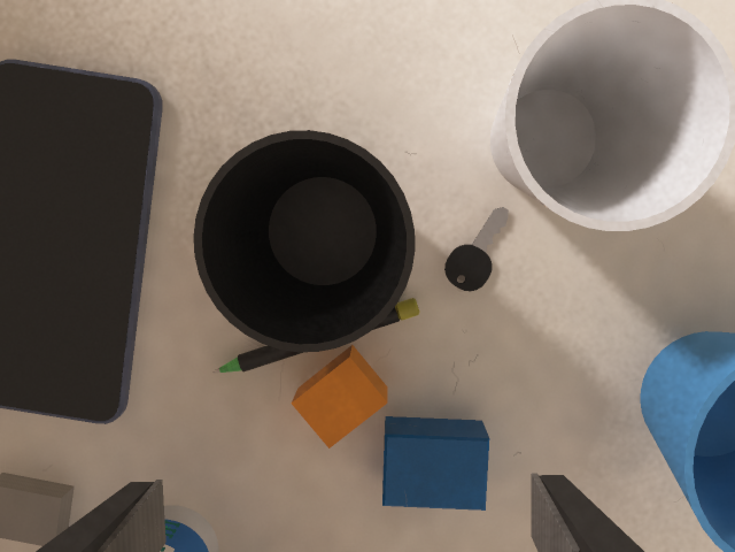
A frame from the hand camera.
Could you work out the distance between point (x=306, y=267) and the phone near (x=72, y=236)?
Approximately 0.11 m
What depth does the camera see point (x=306, y=267) at?
Approximately 0.32 m
What's the depth of the pen near (x=275, y=355) in this frame?
Approximately 0.33 m
Estimate how far the pen near (x=275, y=355) lies from the key near (x=476, y=255) in the physical scene.
Approximately 0.10 m
